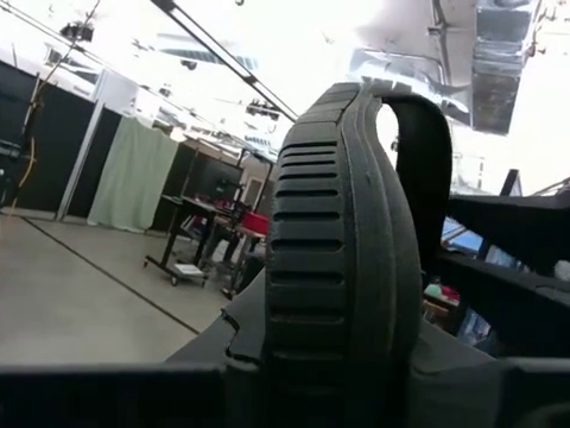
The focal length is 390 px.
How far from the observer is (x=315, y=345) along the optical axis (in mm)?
62

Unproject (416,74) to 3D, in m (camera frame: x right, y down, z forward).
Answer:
(1.183, -1.261, 3.512)

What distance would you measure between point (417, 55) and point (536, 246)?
3.497 metres

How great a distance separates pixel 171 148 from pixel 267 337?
577.1 centimetres

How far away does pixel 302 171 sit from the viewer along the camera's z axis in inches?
3.02

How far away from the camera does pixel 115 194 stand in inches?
208.07

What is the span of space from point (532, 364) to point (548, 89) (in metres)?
3.636

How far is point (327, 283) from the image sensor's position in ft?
0.211

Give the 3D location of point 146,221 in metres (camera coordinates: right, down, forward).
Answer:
(-2.021, 0.113, 5.537)

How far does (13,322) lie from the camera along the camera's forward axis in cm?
238.0

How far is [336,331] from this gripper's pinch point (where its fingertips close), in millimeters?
48

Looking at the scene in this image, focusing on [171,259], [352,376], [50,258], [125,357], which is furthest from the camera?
[171,259]

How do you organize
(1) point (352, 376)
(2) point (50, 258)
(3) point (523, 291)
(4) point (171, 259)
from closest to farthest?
1. (1) point (352, 376)
2. (3) point (523, 291)
3. (2) point (50, 258)
4. (4) point (171, 259)

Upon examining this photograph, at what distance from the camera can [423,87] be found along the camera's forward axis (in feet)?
11.961

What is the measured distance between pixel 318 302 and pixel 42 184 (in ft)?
17.972

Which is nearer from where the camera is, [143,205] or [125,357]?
[125,357]

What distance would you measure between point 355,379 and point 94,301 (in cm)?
350.5

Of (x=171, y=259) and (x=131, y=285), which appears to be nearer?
(x=131, y=285)

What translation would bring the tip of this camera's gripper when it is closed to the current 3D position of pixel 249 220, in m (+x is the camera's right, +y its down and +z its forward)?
(-0.431, 0.059, 4.489)

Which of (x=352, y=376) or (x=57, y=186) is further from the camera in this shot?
(x=57, y=186)

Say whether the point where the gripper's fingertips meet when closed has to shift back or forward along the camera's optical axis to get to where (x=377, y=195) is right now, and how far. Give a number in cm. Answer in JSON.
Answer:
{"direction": "back", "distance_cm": 3.7}

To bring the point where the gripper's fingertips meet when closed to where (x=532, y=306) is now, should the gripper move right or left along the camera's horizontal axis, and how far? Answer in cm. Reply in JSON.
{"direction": "right", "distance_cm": 9.3}

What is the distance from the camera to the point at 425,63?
3333mm

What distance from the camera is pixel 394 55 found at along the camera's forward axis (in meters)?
3.401

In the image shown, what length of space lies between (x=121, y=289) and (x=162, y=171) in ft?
7.830

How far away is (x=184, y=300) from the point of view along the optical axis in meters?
3.843

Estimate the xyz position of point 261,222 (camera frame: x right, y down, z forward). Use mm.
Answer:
(-281, 107, 4578)
